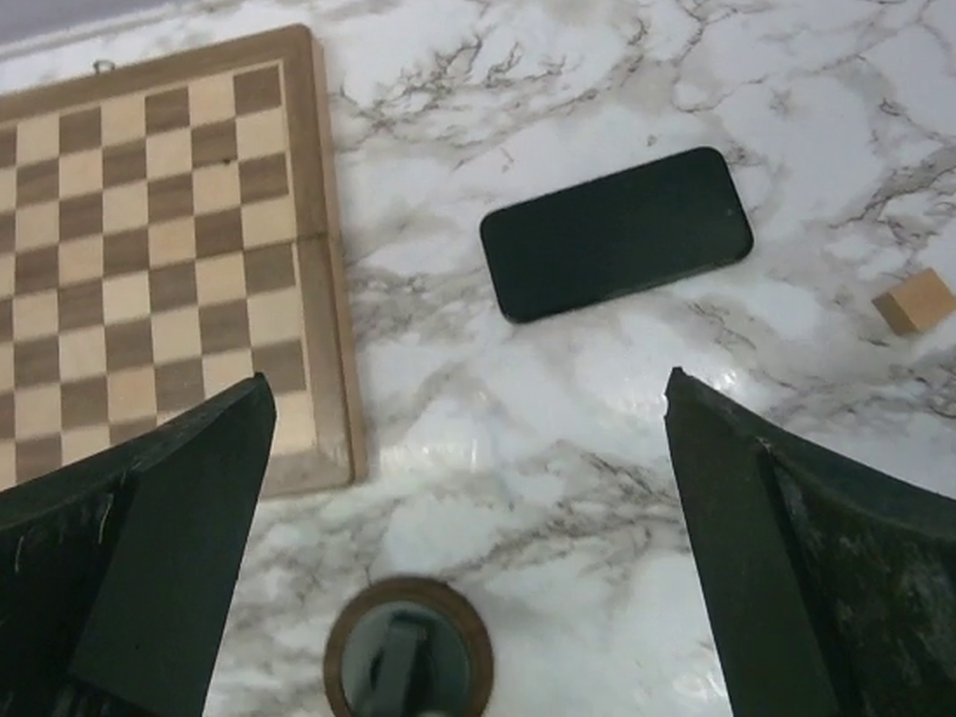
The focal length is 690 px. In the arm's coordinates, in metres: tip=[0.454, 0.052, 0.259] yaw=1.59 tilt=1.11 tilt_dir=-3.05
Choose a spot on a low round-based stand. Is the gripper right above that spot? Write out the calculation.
Low round-based stand: pixel (408, 651)
Where the gripper would land: (549, 438)
Error right in the image: about -0.073 m
Error up in the image: about -0.107 m
Image right, in the arm's axes = (cos(yaw), sin(yaw)) = (cos(1.59), sin(1.59)) = (-0.019, 1.000)
Image up, in the arm's axes = (-sin(yaw), cos(yaw)) = (-1.000, -0.019)
Move = error right * image right + error up * image up = -0.073 * (-0.019, 1.000) + (-0.107) * (-1.000, -0.019) = (0.108, -0.071) m
New position = tip + move = (0.454, 0.052) + (0.108, -0.071) = (0.562, -0.019) m
Length of the move = sqrt(0.108^2 + (-0.071)^2) = 0.129 m
Lined up (within 0.02 m)? 0.129 >= 0.02, so no
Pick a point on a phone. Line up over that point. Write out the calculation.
Phone: pixel (659, 221)
Where the gripper would land: (549, 438)
Error right in the image: about 0.066 m
Error up in the image: about 0.121 m
Image right, in the arm's axes = (cos(yaw), sin(yaw)) = (cos(1.59), sin(1.59)) = (-0.019, 1.000)
Image up, in the arm's axes = (-sin(yaw), cos(yaw)) = (-1.000, -0.019)
Move = error right * image right + error up * image up = 0.066 * (-0.019, 1.000) + 0.121 * (-1.000, -0.019) = (-0.122, 0.064) m
New position = tip + move = (0.454, 0.052) + (-0.122, 0.064) = (0.332, 0.116) m
Length of the move = sqrt((-0.122)^2 + 0.064^2) = 0.138 m
Lined up to begin with (within 0.02 m)? 0.138 >= 0.02, so no
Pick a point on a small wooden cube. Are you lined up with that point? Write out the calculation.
Small wooden cube: pixel (915, 307)
Where the gripper would land: (549, 438)
Error right in the image: about 0.190 m
Error up in the image: about 0.061 m
Image right, in the arm's axes = (cos(yaw), sin(yaw)) = (cos(1.59), sin(1.59)) = (-0.019, 1.000)
Image up, in the arm's axes = (-sin(yaw), cos(yaw)) = (-1.000, -0.019)
Move = error right * image right + error up * image up = 0.190 * (-0.019, 1.000) + 0.061 * (-1.000, -0.019) = (-0.065, 0.189) m
New position = tip + move = (0.454, 0.052) + (-0.065, 0.189) = (0.389, 0.241) m
Length of the move = sqrt((-0.065)^2 + 0.189^2) = 0.200 m
Lined up (within 0.02 m)? 0.200 >= 0.02, so no
